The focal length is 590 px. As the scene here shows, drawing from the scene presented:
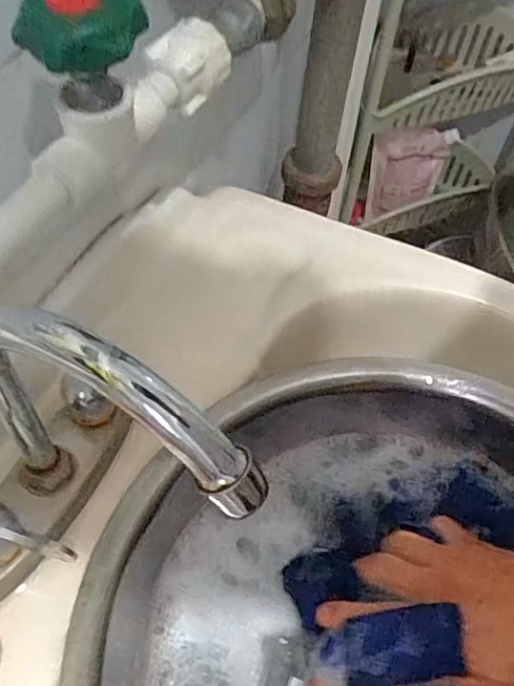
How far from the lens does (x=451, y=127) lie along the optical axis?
43.89 inches

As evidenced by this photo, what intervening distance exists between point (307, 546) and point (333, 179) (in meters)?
0.452

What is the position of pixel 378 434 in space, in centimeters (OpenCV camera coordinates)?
(10.0, 7.5, 48.4)

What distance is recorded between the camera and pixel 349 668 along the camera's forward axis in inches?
13.72

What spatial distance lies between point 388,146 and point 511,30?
1.026 ft

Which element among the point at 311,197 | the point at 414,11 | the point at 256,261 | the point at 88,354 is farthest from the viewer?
the point at 414,11

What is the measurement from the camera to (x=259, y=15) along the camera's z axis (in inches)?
14.57

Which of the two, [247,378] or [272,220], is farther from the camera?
[272,220]

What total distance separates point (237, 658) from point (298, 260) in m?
0.313

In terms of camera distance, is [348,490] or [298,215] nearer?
[348,490]

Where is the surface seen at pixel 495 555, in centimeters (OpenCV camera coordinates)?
(16.1, 14.3, 39.3)

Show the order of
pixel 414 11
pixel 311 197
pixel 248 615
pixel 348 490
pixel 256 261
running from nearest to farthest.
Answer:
1. pixel 248 615
2. pixel 348 490
3. pixel 256 261
4. pixel 311 197
5. pixel 414 11

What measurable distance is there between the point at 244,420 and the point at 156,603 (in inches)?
5.60

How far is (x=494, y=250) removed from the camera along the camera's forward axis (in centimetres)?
103.8

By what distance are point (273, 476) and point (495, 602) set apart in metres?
0.182

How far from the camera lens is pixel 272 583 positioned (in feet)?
1.401

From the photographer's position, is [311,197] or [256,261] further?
[311,197]

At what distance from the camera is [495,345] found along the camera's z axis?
511 millimetres

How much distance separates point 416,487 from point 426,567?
7.9cm

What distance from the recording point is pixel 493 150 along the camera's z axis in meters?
1.292

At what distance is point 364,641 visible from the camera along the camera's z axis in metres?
0.353

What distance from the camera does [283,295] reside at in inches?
19.78

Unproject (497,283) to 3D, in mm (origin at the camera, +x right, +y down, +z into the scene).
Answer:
(210, -52, 515)
